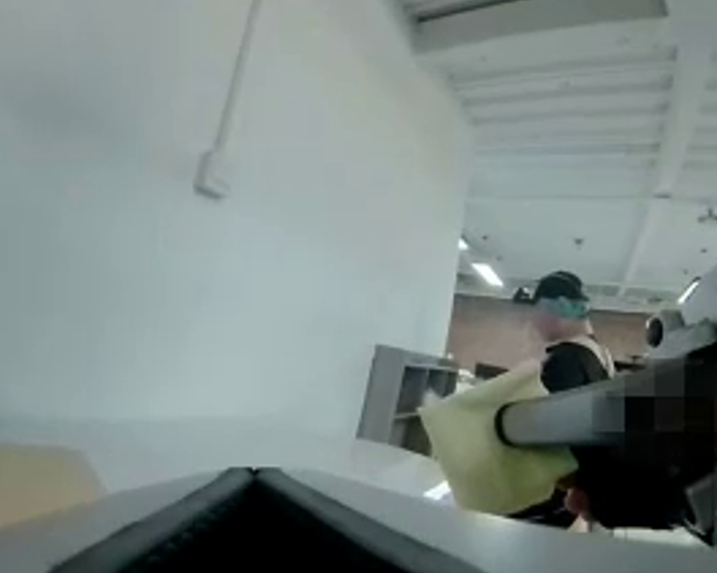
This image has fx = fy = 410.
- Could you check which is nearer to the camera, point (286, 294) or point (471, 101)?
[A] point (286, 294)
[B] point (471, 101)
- A
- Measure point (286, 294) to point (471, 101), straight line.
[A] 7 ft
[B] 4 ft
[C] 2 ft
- A
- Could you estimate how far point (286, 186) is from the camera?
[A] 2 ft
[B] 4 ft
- B
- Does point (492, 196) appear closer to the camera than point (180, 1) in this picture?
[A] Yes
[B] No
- B
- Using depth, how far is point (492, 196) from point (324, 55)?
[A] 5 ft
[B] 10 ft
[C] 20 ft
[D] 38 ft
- B
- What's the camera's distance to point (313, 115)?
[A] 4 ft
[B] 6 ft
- A
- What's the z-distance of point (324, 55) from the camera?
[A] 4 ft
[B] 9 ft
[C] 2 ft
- A
